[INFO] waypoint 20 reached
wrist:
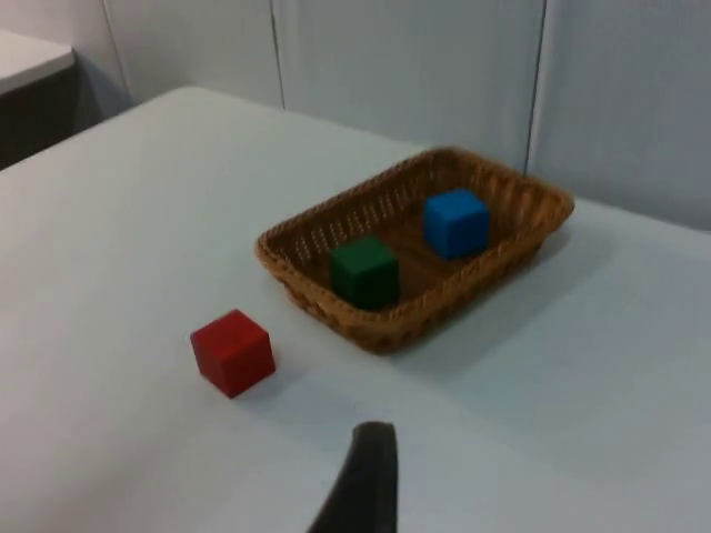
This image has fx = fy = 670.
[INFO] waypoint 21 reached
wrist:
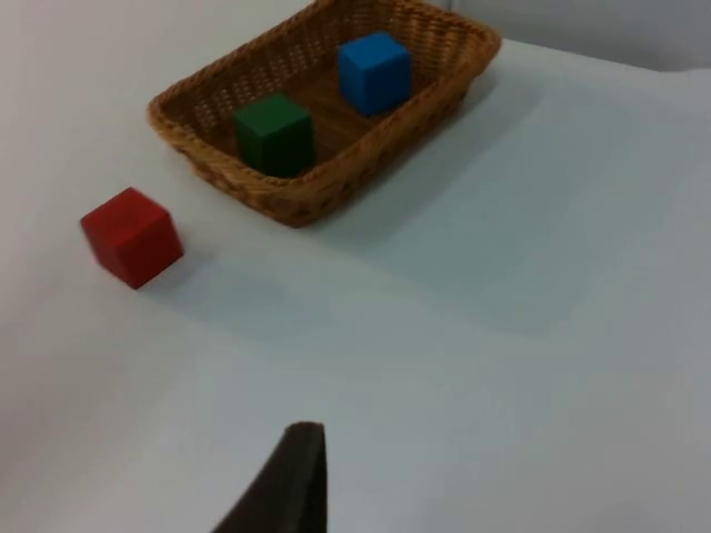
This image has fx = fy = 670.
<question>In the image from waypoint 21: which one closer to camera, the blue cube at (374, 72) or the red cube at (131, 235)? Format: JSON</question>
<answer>{"estimate": "red cube"}</answer>
